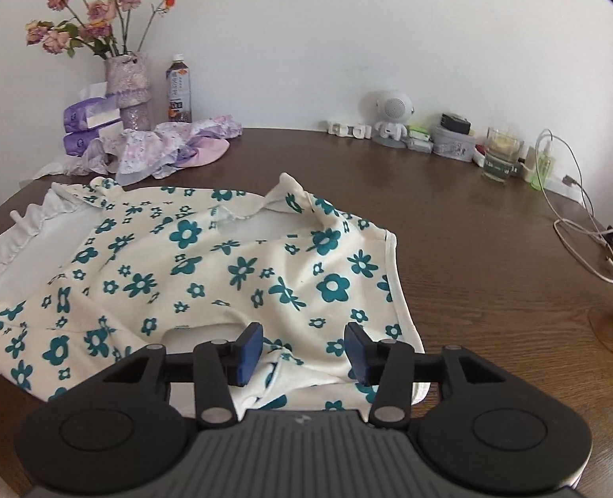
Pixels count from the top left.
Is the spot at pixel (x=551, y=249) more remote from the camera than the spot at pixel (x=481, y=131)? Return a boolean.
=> false
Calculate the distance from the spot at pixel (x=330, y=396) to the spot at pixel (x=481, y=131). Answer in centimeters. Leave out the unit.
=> 77.5
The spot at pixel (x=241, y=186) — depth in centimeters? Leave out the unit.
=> 41.4
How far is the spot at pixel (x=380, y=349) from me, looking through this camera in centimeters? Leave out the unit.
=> 9.3
